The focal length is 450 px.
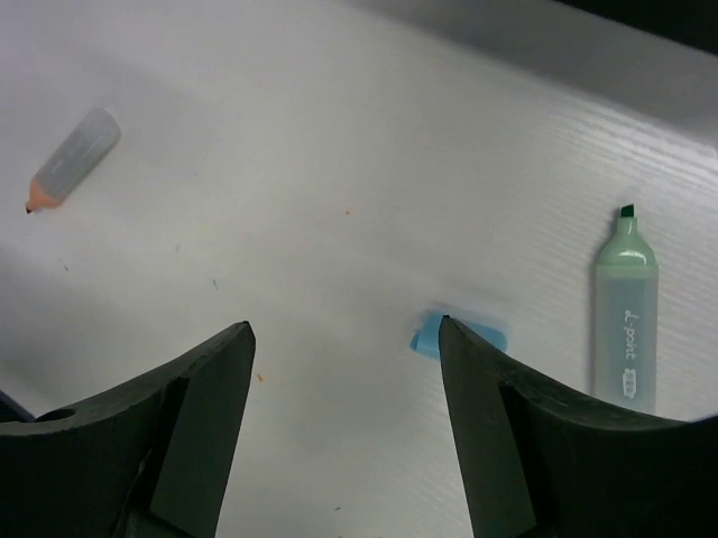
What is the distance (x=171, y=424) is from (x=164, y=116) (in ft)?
0.82

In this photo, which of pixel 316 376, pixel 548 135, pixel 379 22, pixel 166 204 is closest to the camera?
pixel 548 135

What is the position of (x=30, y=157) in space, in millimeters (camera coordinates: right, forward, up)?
(-246, 327, 86)

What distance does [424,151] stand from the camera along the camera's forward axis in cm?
22.5

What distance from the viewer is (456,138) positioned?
219 mm

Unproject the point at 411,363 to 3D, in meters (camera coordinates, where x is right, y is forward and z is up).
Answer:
(0.027, 0.239, -0.049)

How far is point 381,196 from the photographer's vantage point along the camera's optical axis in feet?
0.77

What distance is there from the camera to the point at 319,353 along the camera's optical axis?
0.846ft

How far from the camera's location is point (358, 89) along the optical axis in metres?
0.23

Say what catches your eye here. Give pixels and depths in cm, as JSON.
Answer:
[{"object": "teal highlighter", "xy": [624, 325], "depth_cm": 18.9}]

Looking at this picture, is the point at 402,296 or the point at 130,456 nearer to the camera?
the point at 130,456

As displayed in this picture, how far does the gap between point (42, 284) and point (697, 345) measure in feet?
1.37

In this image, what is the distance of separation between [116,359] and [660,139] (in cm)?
35.1

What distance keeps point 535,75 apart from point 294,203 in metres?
0.14

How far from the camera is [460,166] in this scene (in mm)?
219

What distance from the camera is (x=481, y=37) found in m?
0.21

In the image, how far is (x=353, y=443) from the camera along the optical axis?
0.839 ft

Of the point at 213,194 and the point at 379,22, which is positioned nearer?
the point at 379,22
